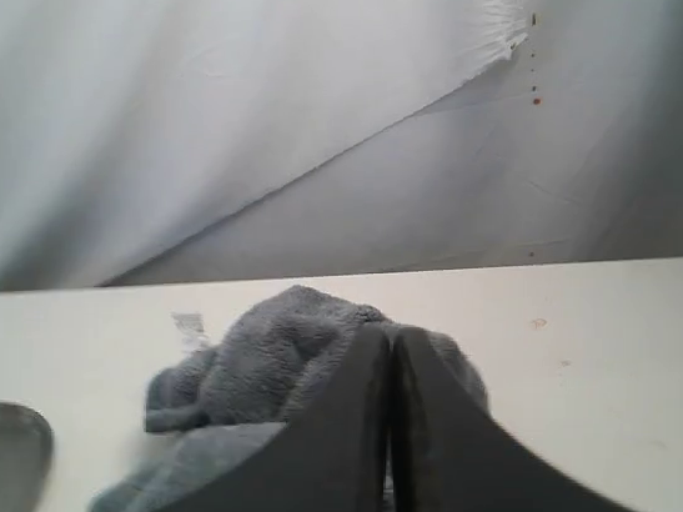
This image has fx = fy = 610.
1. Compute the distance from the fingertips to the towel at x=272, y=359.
0.328 m.
